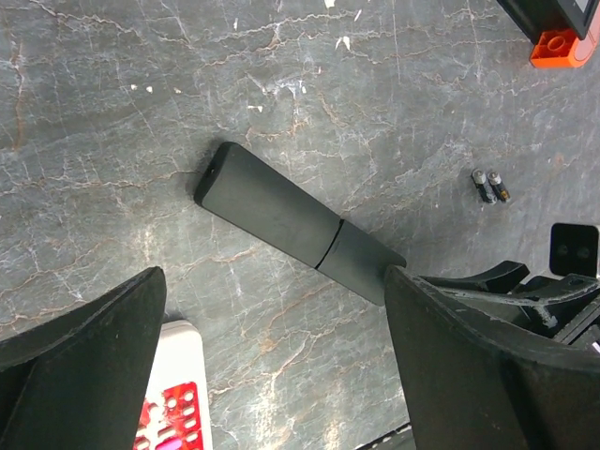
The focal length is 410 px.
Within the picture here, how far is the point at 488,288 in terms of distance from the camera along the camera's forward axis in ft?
0.987

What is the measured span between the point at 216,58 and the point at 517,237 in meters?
0.379

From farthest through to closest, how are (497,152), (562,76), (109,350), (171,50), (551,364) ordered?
(562,76), (497,152), (171,50), (109,350), (551,364)

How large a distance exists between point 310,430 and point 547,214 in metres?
0.359

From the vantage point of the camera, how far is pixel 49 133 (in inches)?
6.52

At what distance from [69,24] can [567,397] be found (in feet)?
0.650

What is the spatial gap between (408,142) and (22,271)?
253mm

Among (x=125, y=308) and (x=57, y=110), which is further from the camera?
(x=57, y=110)

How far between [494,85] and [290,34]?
0.212 m

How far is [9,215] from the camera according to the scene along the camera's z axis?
0.164 m

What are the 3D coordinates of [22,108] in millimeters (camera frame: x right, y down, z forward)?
(-113, -48, 158)

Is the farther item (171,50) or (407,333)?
(171,50)

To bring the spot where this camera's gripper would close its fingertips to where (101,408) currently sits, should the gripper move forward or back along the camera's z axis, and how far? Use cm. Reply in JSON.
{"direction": "back", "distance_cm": 5.6}

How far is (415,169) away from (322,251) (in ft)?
0.363

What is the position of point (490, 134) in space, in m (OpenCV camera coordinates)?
(0.167, -0.080, 0.364)

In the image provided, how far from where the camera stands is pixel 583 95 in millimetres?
452

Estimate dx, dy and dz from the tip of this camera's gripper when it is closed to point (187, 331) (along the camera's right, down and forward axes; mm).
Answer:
(-51, 38, 65)

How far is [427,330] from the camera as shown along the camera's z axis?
4.28 inches

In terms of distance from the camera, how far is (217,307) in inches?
9.39

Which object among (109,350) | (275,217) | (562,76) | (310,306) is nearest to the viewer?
(109,350)

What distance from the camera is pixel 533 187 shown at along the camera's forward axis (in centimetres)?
43.8

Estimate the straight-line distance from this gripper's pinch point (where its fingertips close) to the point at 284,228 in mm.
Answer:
91

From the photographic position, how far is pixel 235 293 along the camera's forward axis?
0.244 meters

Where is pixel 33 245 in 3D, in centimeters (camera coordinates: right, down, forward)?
(-11.8, 0.9, 17.2)

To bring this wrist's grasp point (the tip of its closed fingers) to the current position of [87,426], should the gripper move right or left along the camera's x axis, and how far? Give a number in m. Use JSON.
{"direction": "left", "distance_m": 0.037}

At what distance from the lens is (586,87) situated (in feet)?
1.483

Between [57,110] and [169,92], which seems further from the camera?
[169,92]
